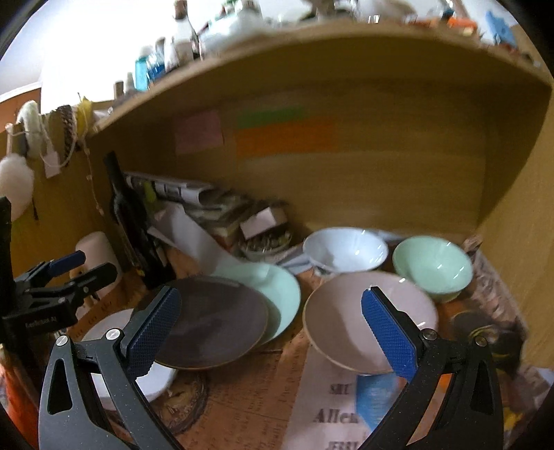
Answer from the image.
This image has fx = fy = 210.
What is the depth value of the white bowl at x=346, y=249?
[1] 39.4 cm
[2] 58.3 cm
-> [1]
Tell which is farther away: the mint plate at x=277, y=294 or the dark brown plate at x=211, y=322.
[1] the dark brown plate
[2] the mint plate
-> [2]
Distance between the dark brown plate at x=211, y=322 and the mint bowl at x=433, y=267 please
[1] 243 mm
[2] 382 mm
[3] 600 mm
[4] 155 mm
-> [2]
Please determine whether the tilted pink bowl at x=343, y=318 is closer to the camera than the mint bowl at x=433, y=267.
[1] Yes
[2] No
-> [1]
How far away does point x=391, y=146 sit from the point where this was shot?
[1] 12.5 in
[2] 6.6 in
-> [1]
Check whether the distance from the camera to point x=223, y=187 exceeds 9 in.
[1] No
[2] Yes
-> [2]
